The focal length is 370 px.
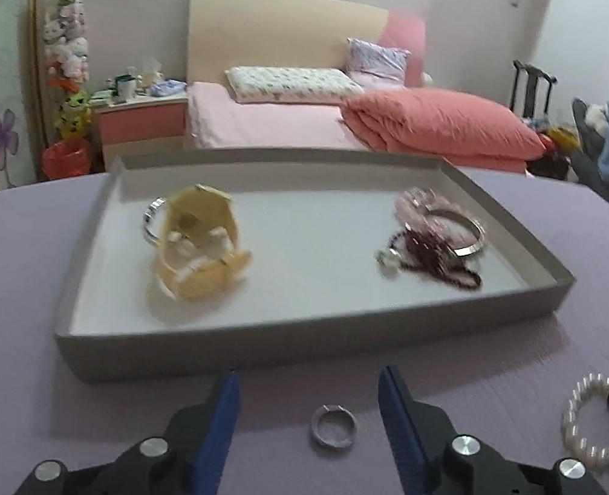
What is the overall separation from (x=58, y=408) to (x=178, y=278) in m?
0.10

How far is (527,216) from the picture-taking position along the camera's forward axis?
0.38m

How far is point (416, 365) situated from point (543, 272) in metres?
0.15

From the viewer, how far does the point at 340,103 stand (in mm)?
1771

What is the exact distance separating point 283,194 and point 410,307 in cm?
18.2

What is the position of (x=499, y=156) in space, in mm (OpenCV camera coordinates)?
(742, -365, 1262)

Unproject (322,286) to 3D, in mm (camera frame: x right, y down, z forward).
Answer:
(11, 25, 234)

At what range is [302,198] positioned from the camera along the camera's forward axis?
0.32m

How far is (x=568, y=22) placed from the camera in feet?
6.31

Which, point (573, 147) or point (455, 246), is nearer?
point (455, 246)

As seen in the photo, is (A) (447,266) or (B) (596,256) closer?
(A) (447,266)

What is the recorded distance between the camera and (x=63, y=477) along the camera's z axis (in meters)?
0.06

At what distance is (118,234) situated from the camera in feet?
0.83

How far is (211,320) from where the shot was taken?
0.20m

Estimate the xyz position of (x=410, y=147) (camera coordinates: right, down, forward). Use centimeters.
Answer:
(35.7, -34.5, 119.4)

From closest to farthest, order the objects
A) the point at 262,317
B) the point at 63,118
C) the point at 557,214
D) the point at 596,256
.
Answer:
the point at 262,317, the point at 596,256, the point at 557,214, the point at 63,118

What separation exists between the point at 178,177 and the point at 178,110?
1597 millimetres

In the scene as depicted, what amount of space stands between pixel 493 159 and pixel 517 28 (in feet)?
6.71

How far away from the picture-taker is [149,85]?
1717mm

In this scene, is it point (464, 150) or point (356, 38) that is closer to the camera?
point (464, 150)

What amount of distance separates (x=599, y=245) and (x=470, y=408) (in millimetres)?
358

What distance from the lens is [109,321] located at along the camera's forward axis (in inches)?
7.34

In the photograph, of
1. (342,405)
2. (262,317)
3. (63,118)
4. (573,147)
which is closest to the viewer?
(342,405)
